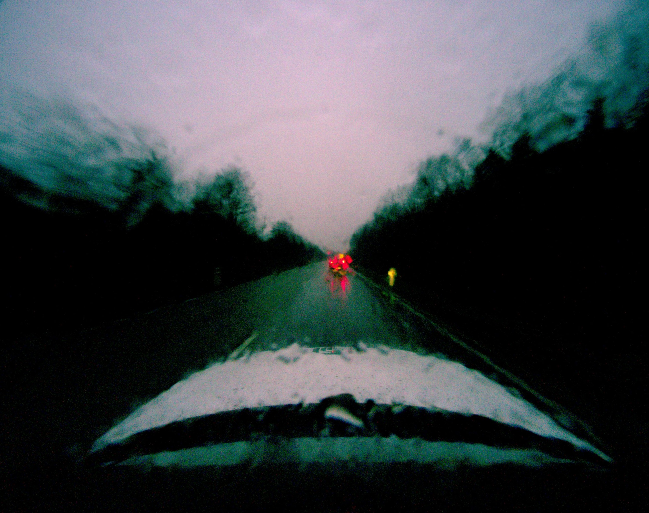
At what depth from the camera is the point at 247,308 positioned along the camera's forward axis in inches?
283

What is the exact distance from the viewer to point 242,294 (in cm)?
1030

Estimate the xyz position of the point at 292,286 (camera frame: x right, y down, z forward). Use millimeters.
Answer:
(-1963, 1644, 12891)

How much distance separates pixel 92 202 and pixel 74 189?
890 mm

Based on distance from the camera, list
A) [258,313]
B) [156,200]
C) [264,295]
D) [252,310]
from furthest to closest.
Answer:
[156,200], [264,295], [252,310], [258,313]

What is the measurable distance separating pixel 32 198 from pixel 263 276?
12695 mm

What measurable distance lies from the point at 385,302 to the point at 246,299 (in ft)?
24.0

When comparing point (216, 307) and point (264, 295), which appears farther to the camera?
point (264, 295)

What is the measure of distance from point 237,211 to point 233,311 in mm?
30687

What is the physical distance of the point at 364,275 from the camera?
19799mm

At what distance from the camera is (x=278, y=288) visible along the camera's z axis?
40.1 ft

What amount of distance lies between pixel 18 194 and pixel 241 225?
756 inches

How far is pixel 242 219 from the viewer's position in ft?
102

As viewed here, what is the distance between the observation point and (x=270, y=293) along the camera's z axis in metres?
10.4

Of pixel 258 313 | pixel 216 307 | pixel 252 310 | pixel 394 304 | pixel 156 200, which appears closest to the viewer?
pixel 258 313

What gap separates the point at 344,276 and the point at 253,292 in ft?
42.5

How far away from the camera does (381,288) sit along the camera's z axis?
11.4m

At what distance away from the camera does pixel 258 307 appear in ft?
24.1

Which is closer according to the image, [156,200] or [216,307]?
[216,307]

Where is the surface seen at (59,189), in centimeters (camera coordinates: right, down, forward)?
(-1144, -275, 1033)

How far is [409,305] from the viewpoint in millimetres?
7557

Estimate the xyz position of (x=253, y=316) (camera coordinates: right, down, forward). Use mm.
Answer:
(-1960, 1580, 6279)

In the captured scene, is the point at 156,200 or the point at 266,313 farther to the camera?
the point at 156,200
